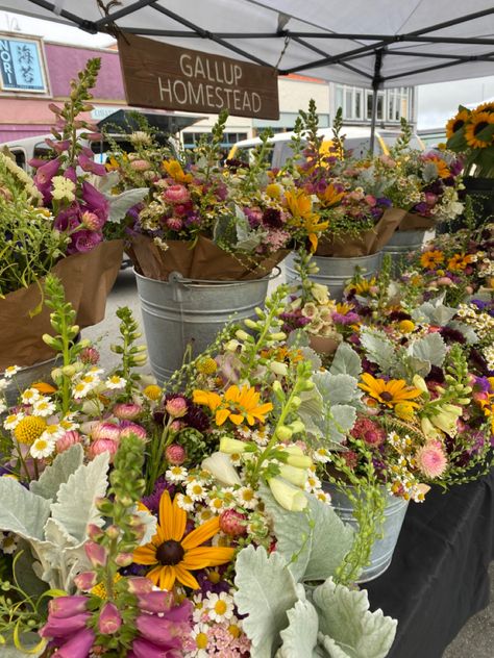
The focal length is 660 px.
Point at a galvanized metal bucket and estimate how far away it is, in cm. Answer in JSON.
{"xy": [192, 314], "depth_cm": 157.2}
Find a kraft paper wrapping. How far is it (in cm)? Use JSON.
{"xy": [197, 260], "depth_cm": 152.3}
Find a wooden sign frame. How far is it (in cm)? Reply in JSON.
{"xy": [195, 80], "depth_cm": 169.0}
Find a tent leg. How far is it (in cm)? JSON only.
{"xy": [374, 96], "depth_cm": 350.4}
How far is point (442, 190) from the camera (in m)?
2.220
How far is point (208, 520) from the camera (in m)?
0.969
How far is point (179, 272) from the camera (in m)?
1.541
